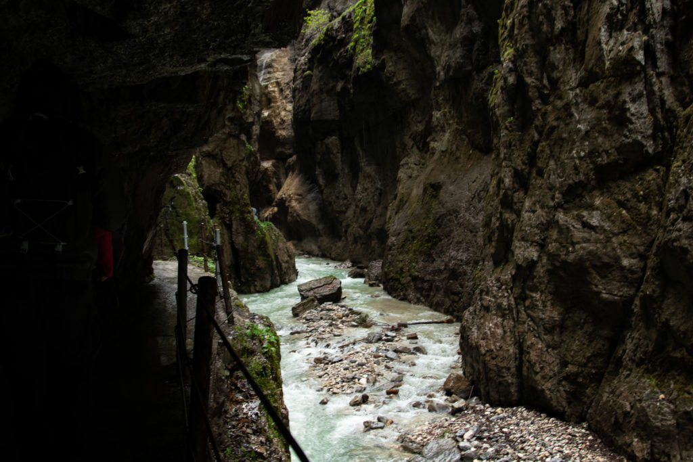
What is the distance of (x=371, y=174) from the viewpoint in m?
27.0

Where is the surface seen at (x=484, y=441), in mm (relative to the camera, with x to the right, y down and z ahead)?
(1776, 2701, 5895)

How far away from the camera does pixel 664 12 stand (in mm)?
5293

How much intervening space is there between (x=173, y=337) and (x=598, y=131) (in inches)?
239

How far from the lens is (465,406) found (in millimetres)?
7023

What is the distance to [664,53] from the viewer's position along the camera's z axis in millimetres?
5281

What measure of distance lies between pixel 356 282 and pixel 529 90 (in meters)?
14.8

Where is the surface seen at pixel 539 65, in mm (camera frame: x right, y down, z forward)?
(3116, -2672, 7434)

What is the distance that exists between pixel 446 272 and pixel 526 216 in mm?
7206

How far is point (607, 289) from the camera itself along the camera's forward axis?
18.3 feet

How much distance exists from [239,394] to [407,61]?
18.5m

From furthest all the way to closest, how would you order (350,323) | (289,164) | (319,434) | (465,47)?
(289,164) → (465,47) → (350,323) → (319,434)

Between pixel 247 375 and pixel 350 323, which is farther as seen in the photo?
pixel 350 323

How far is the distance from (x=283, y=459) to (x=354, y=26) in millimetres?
25404

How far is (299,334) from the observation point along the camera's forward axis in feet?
40.8

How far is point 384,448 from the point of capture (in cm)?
635

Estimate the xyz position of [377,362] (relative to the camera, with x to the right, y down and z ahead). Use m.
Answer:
(0.64, 2.74, 9.59)

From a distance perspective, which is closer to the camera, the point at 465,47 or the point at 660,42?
the point at 660,42

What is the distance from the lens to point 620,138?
560 centimetres

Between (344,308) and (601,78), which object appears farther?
(344,308)

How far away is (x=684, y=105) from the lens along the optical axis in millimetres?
5117

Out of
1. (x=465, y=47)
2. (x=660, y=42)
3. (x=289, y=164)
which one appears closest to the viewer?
(x=660, y=42)

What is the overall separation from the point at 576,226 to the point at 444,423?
3323 millimetres
